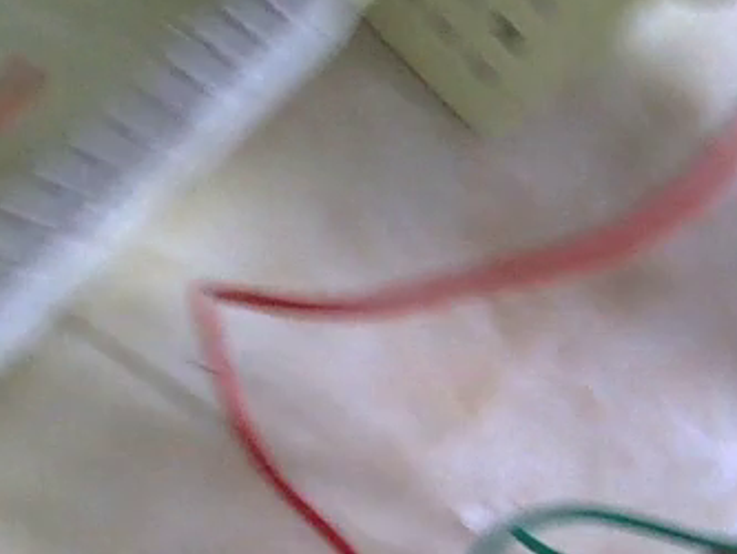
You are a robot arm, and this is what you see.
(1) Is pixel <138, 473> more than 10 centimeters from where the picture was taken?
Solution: Yes
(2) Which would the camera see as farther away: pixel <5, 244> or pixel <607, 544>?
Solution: My answer is pixel <607, 544>.
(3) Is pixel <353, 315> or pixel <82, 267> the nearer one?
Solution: Looks like pixel <82, 267>.
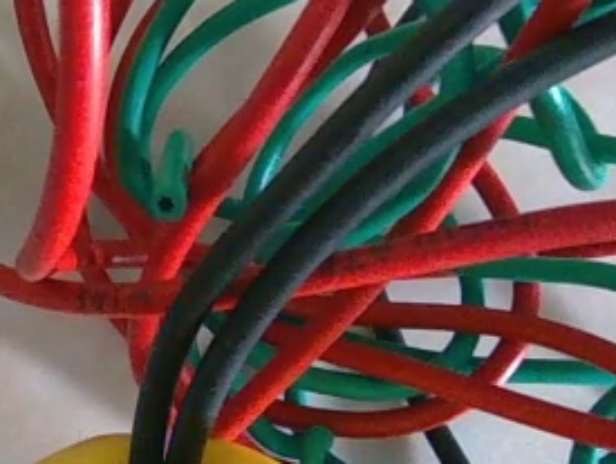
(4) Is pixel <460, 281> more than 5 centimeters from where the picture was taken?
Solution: Yes
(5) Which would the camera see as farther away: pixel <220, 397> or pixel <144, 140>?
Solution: My answer is pixel <144, 140>.
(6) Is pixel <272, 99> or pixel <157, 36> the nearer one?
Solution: Looks like pixel <272, 99>.
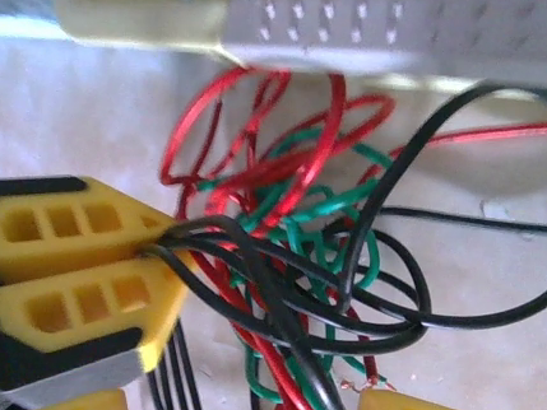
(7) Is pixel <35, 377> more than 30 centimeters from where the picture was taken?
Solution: No
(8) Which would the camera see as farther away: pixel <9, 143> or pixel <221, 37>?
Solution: My answer is pixel <9, 143>.
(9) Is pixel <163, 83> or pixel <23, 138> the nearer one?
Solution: Looks like pixel <163, 83>.
